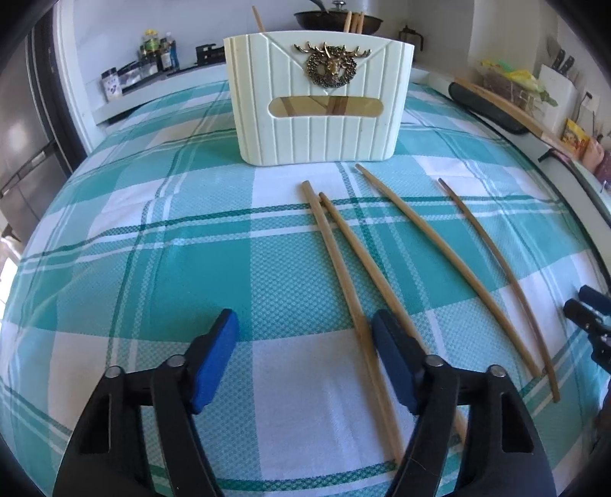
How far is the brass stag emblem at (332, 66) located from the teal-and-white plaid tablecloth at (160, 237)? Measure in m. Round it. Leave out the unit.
0.18
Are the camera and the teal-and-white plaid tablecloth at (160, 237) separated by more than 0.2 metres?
No
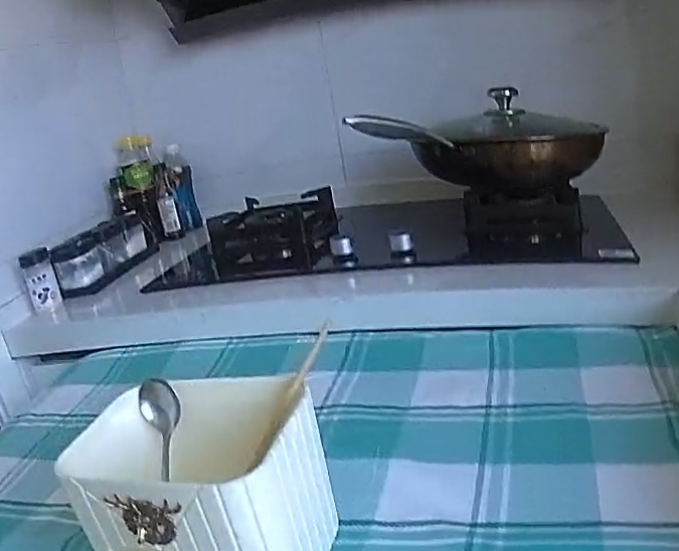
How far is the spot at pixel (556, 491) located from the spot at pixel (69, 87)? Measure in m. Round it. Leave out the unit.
1.20
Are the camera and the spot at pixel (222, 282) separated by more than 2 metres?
No
